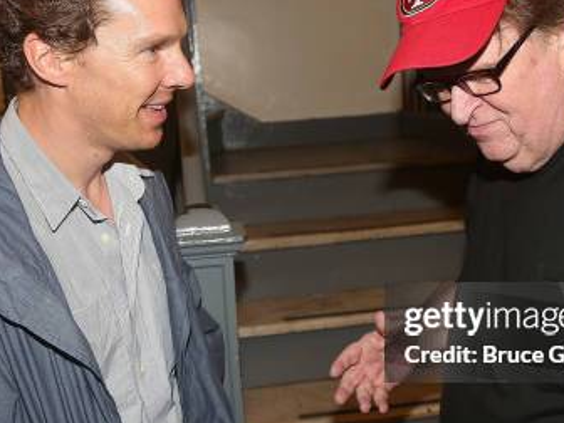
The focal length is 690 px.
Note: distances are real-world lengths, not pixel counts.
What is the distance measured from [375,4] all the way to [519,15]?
3.97m

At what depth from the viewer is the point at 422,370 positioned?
1535mm

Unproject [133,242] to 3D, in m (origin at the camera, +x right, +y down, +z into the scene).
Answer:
(-0.29, 0.06, 1.34)

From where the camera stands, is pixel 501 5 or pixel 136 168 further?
pixel 136 168

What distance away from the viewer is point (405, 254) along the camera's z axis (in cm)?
295

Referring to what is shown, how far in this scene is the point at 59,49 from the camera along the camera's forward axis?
45.9 inches

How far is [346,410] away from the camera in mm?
2386

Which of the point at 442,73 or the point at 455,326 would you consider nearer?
the point at 442,73

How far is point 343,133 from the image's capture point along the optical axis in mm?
4908

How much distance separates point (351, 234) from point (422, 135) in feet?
5.93

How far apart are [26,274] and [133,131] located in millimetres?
320

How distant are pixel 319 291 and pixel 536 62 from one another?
6.31ft

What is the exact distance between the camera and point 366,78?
494 centimetres

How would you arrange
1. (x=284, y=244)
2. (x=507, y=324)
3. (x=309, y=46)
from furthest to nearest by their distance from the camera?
(x=309, y=46) → (x=284, y=244) → (x=507, y=324)

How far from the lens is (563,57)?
1.11m

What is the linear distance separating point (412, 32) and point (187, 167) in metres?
1.15

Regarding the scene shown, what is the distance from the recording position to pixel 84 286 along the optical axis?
1203mm

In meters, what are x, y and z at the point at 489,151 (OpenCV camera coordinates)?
(0.37, -0.11, 1.22)

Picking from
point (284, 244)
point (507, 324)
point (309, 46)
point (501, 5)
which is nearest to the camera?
point (501, 5)

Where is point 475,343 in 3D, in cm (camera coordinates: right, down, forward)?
(39, 27, 138)

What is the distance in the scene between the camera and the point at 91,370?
1113mm

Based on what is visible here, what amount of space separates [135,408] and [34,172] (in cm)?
46
